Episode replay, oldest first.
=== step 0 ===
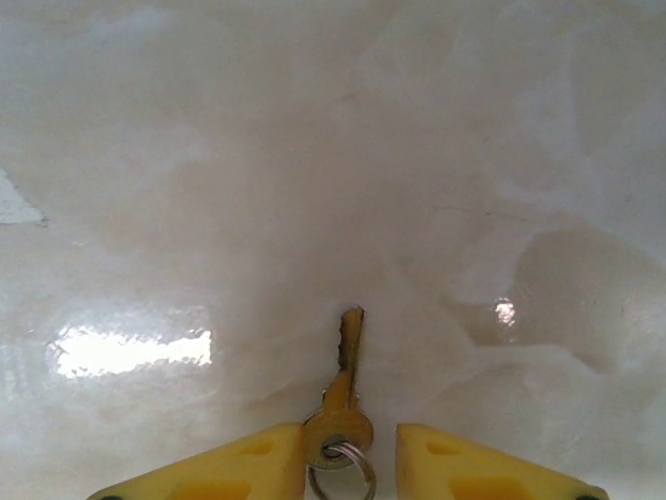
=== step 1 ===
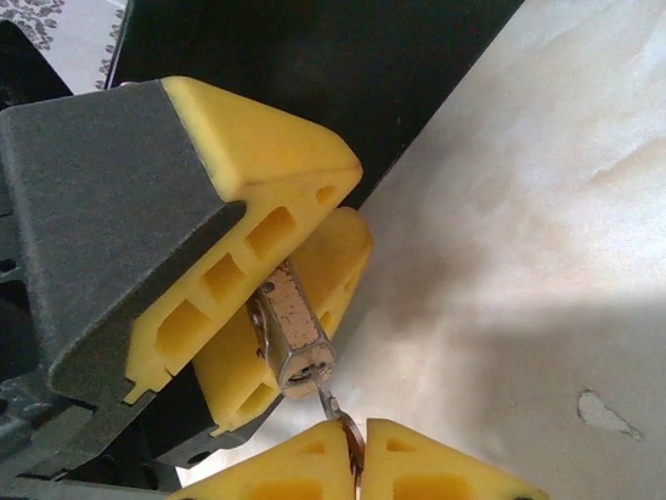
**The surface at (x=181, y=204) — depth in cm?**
7.8

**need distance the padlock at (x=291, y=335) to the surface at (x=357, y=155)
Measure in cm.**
7.7

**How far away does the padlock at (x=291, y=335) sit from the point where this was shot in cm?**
9.2

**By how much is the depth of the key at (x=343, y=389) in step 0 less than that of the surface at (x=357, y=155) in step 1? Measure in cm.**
6.1

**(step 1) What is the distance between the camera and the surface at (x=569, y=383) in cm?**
8.7

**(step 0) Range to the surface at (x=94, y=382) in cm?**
9.4

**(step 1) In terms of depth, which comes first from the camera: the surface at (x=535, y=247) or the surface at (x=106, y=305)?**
surface at (x=106, y=305)

